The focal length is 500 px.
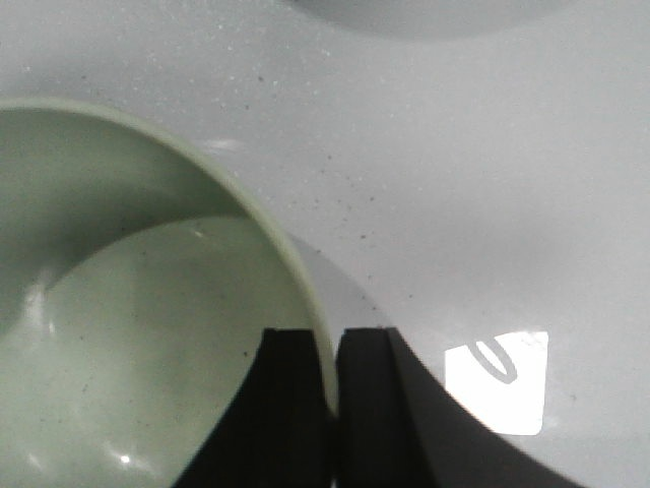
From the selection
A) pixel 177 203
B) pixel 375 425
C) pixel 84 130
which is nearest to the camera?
pixel 375 425

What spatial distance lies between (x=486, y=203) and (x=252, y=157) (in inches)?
3.00

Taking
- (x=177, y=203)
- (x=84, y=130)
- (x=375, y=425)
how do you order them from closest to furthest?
(x=375, y=425) < (x=84, y=130) < (x=177, y=203)

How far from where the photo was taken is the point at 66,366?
154mm

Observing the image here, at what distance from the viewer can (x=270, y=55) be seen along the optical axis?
16.0 centimetres

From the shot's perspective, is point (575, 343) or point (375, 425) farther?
point (575, 343)

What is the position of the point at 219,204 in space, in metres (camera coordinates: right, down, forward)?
(-0.031, -0.008, 0.152)

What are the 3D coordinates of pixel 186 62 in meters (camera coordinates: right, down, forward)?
(-0.044, -0.055, 0.163)

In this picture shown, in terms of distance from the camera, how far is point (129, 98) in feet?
0.54

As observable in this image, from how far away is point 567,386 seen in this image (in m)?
0.16

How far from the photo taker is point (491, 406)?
6.39 inches

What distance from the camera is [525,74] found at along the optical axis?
153 millimetres

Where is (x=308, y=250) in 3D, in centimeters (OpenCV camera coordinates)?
(-0.4, 0.6, 16.4)

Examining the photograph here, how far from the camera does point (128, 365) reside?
0.16m

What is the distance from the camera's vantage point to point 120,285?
6.23 inches

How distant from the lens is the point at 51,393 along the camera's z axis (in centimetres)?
15.1

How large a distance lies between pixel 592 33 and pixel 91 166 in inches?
5.88

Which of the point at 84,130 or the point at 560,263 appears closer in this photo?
the point at 84,130

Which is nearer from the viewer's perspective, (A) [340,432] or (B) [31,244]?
(A) [340,432]

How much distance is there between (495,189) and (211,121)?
93 mm

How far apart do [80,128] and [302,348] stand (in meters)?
0.08
